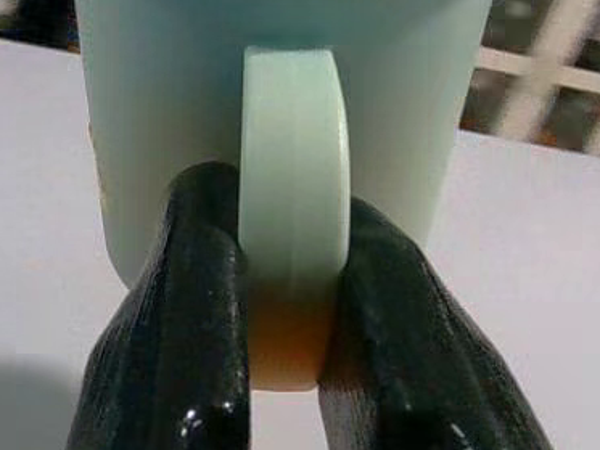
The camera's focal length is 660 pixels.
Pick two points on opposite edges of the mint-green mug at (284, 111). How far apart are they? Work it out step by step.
Physical span ≈ 7.5 cm
Opposite edges: (81, 47), (444, 162)
Span in pixels = √((444 - 81)² + (162 - 47)²) = 381 px
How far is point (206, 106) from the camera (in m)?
0.106
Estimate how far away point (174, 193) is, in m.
0.088
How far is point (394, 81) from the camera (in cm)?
10.7
